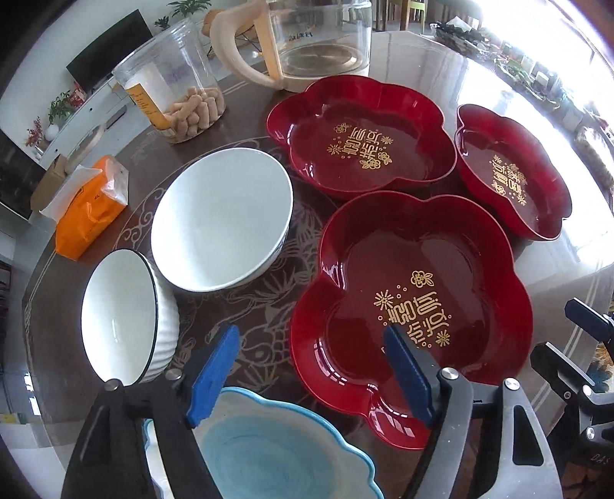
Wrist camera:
- viewer distance to the large white bowl at [223, 219]: 0.18 meters
- the dark glossy bench at [246, 299] camera range: 0.19 meters
- pixel [405, 325] depth (from camera): 0.16 meters
- the pale blue scalloped plate at [269, 453] camera depth: 0.14 meters
- Distance (pixel [345, 299], the pale blue scalloped plate at [269, 453]): 0.14 meters
- sensor-to-pixel [200, 375] distance: 0.07 meters
- camera-to-pixel [370, 185] distance: 0.20 meters
